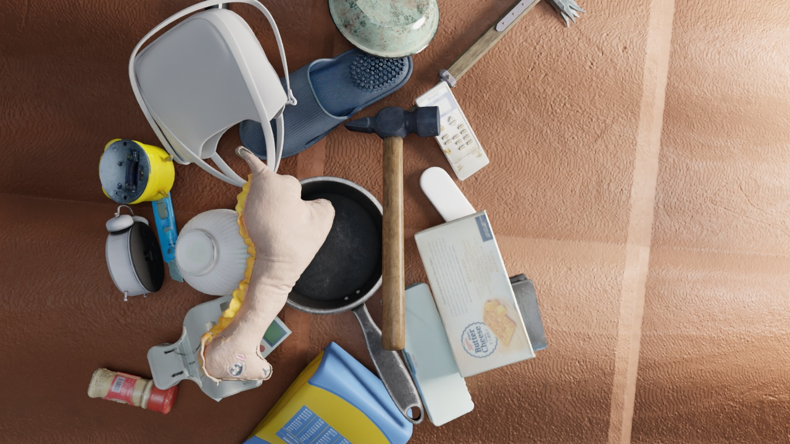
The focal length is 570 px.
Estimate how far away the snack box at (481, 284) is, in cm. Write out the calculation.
Opposite edges: (448, 222), (498, 367)
True size parallel to the image plane ≈ 21.2 cm
Size in the image = √((498 − 448)² + (367 − 222)²) = 153 px
Depth = focal length × true size / size in the image = 570 × 21.2 / 153 = 79.0 cm
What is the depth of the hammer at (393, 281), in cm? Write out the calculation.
Opposite edges: (363, 117), (401, 349)
True size parallel to the image plane ≈ 31.0 cm
Size in the image = √((401 − 363)² + (349 − 117)²) = 235 px
Depth = focal length × true size / size in the image = 570 × 31.0 / 235 = 75.2 cm
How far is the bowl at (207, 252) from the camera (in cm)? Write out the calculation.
Opposite edges: (213, 209), (213, 295)
True size parallel to the image plane ≈ 11.3 cm
Size in the image = 295 − 209 = 86 px
Depth = focal length × true size / size in the image = 570 × 11.3 / 86 = 74.9 cm
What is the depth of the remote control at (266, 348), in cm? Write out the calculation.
Opposite edges: (211, 398), (290, 330)
True size parallel to the image plane ≈ 14.5 cm
Size in the image = √((290 − 211)² + (398 − 330)²) = 104 px
Depth = focal length × true size / size in the image = 570 × 14.5 / 104 = 79.5 cm
